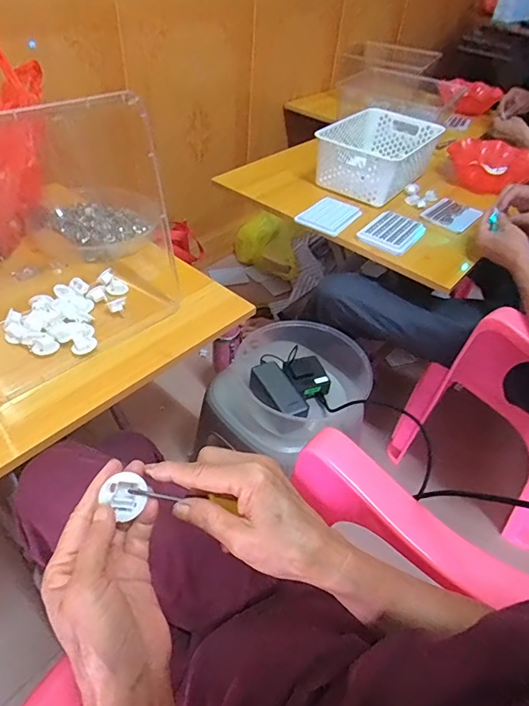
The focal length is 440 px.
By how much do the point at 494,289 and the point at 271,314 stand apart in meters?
0.68

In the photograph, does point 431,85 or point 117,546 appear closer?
point 117,546

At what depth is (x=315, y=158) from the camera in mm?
1013

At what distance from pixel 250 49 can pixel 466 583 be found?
55.54 inches

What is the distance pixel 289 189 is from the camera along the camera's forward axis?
1146mm

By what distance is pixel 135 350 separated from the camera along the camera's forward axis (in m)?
0.63

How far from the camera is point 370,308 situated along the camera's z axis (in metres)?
0.89

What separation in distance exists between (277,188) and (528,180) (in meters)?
0.63

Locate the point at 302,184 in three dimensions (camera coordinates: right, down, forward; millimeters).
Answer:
(94, -422, 1103)

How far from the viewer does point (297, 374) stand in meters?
0.83

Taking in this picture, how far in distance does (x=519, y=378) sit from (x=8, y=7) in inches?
48.37

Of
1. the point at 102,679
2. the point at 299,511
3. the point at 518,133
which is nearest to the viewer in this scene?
the point at 102,679

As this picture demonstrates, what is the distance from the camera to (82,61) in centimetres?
97.5

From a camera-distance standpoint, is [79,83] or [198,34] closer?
[79,83]

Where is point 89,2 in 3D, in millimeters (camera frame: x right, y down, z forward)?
(-361, -725, 910)

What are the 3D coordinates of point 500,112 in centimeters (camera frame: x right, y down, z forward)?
(79.9, -81.3, 148.8)

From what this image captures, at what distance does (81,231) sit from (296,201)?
22.44 inches

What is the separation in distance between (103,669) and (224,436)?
2.001 feet

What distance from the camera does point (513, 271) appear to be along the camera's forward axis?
789 mm

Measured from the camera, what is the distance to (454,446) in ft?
4.21

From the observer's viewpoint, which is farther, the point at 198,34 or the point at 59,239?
the point at 198,34

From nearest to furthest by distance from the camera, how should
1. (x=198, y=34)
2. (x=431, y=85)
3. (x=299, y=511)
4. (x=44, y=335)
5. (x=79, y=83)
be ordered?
(x=299, y=511) < (x=44, y=335) < (x=79, y=83) < (x=198, y=34) < (x=431, y=85)

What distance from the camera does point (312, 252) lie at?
1599 millimetres
